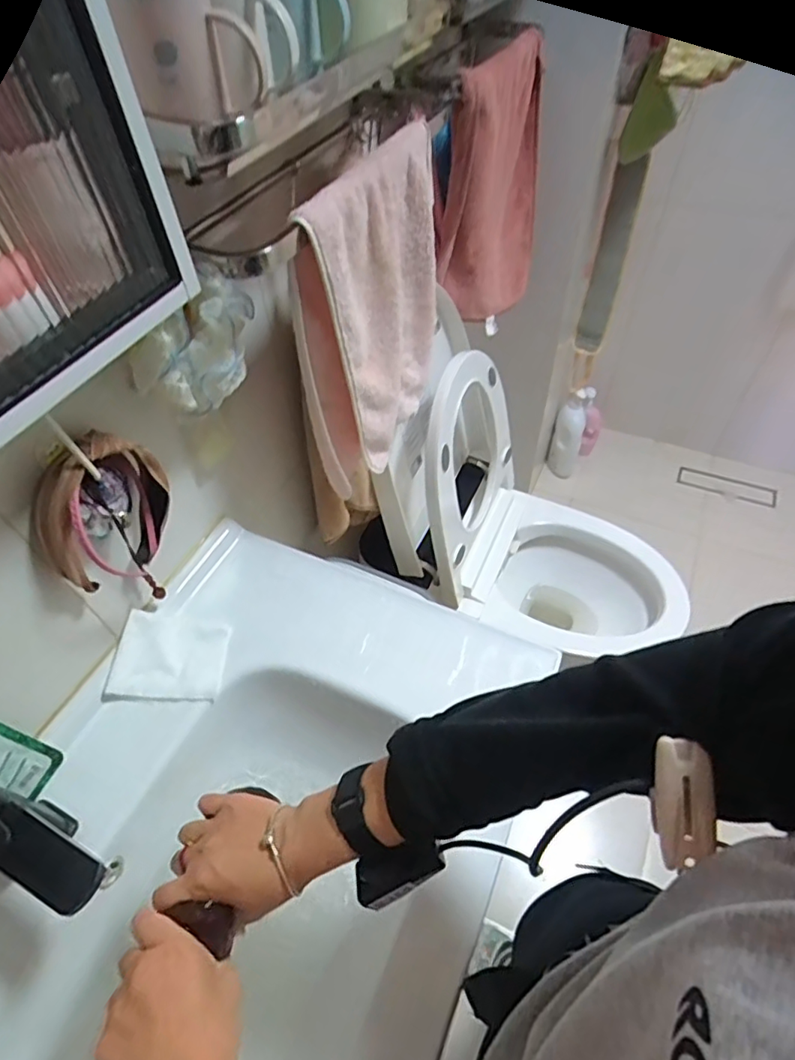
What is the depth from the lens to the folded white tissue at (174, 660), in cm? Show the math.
Edge pixels: (113, 656), (226, 656)
Real size parallel to the image plane ≈ 13.2 cm
Apparent size = 226 - 113 = 113 px
Focal length ≈ 560 px
Distance = focal length × real size / apparent size = 560 × 13.2 / 113 = 65.4 cm
